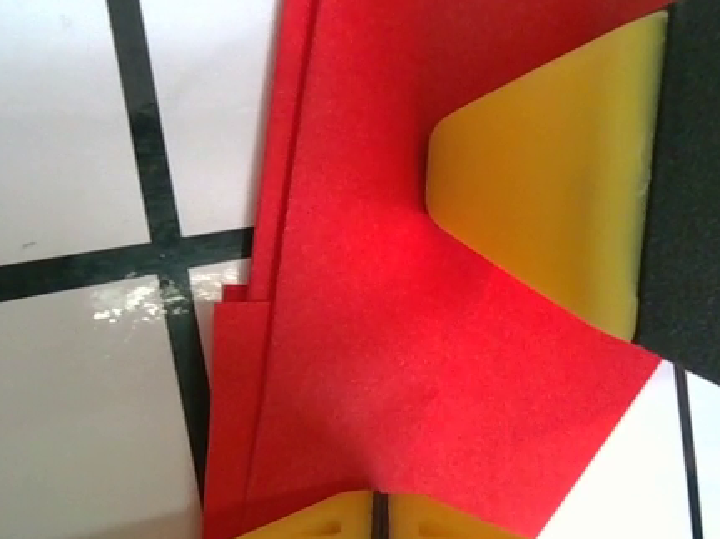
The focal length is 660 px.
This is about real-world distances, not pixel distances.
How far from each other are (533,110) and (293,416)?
5.0 centimetres

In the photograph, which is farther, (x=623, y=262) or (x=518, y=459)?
(x=518, y=459)

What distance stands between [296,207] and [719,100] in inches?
2.04

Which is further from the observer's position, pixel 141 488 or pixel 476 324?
pixel 476 324

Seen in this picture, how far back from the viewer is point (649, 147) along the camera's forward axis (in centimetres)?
6.9

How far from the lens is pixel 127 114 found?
80 mm

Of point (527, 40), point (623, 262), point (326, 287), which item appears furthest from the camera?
point (527, 40)

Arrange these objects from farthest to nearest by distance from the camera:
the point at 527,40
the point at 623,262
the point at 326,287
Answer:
1. the point at 527,40
2. the point at 326,287
3. the point at 623,262

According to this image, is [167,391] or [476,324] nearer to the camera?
[167,391]

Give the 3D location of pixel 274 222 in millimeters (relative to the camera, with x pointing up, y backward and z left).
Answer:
(6, -90, 11)

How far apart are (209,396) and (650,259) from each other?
56mm

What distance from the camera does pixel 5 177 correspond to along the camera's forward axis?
7.4 centimetres

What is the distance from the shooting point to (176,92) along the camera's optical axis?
84mm

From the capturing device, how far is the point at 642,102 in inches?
2.70

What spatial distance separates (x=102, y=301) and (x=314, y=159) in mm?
34

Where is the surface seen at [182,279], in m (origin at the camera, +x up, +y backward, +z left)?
(-0.001, -0.084, 0.022)

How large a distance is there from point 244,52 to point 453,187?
3.4cm

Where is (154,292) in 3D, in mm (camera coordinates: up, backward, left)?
(-3, -82, 25)

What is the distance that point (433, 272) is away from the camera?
0.102 m

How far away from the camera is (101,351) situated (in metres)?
0.079

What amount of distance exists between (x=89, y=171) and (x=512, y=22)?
0.238 ft

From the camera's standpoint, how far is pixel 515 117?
0.082 meters

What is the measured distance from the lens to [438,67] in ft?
0.338
